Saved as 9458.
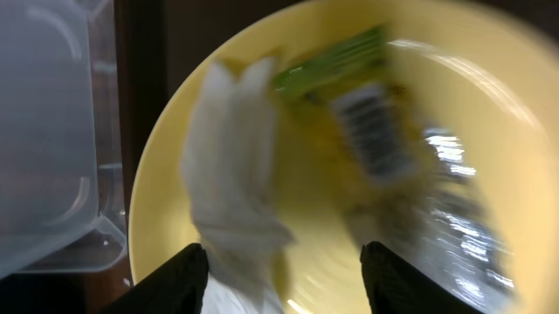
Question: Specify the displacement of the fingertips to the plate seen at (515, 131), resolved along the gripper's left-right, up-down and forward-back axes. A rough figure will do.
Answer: 90 mm to the right, 34 mm up and 30 mm forward.

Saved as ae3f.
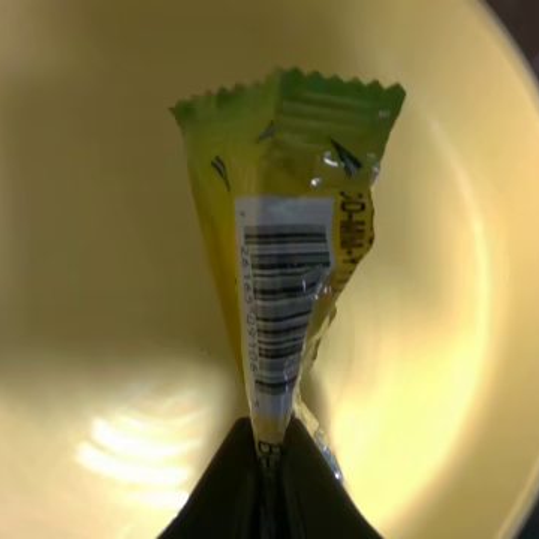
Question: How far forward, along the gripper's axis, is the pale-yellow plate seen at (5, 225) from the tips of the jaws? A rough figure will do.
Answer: About 19 mm.

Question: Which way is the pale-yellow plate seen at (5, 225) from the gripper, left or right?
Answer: Left.

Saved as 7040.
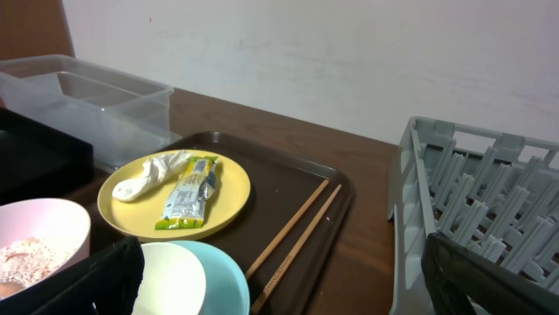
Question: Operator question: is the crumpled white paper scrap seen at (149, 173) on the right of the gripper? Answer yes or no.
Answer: No.

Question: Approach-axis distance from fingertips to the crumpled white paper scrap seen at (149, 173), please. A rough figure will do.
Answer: About 249 mm.

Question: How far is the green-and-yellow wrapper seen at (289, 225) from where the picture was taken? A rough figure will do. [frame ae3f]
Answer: About 79 mm.

